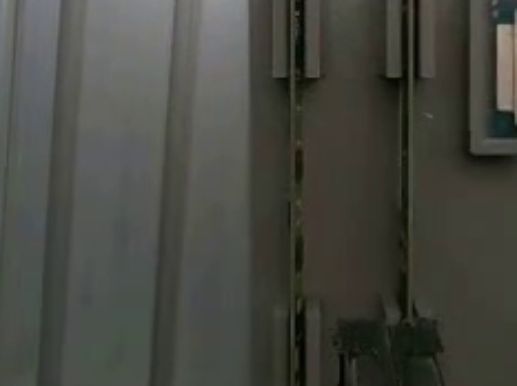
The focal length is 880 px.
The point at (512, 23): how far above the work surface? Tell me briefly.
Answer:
It's 20 millimetres up.
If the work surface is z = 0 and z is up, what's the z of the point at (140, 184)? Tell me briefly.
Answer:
It's 0 millimetres up.
